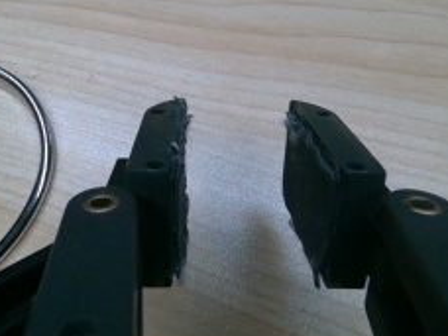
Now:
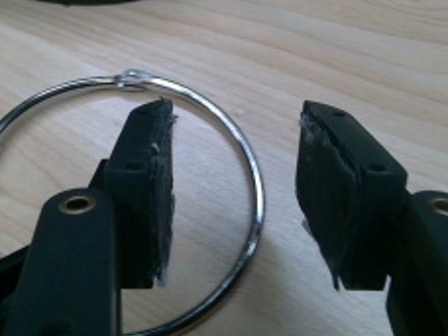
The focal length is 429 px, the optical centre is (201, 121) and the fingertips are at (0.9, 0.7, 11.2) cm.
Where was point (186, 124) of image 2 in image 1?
out of view
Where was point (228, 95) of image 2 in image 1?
[24, 59]
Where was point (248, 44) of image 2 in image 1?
[47, 8]
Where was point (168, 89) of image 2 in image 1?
out of view
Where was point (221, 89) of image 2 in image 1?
[16, 55]
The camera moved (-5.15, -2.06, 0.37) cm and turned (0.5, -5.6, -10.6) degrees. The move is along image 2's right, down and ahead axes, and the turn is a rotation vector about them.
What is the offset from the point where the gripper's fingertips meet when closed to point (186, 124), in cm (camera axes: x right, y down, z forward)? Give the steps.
Match in image 1: out of view, so can't triangulate
Estimated depth ≈ 14.3 cm
Right of the camera = (x − centre x) × depth ÷ focal length = (186 − 201) × 14.3 ÷ 429 = -0.5 cm
Down from the camera = (y − centre y) × depth ÷ focal length = (124 − 121) × 14.3 ÷ 429 = 0.1 cm
Offset = (right, down, depth) − fingertips = (-0.5, 0.1, 14.3) − (0.9, 0.7, 11.2) = (-1.4, -0.6, 3.1) cm
Is that point where the fingertips would close? no
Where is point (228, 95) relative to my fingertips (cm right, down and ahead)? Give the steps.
Match in image 1: (24, 59)
Lens distortion: small
Without the rotation = (24, 59) rotated by (-0.5, 5.6, 10.6) degrees = (85, 38)
Shift in x = 85 − 228 = -143 px
Pixels from centre = 85 − 201 = -116 px
Depth = (focal length × move right − pixels from centre × move ahead) ÷ shift = (429 × (-5.15) − (-116) × 0.37) ÷ (-143) = (-2209.35 − (-42.92)) ÷ (-143) = -2166.43 ÷ (-143) = 15.1 cm
Right of the camera = (x − centre x) × depth ÷ focal length = (228 − 201) × 15.1 ÷ 429 = 1.0 cm
Down from the camera = (y − centre y) × depth ÷ focal length = (95 − 121) × 15.1 ÷ 429 = -0.9 cm
Offset = (right, down, depth) − fingertips = (1.0, -0.9, 15.1) − (0.9, 0.7, 11.2) = (0.1, -1.6, 3.9) cm
Is that point where the fingertips would close? no
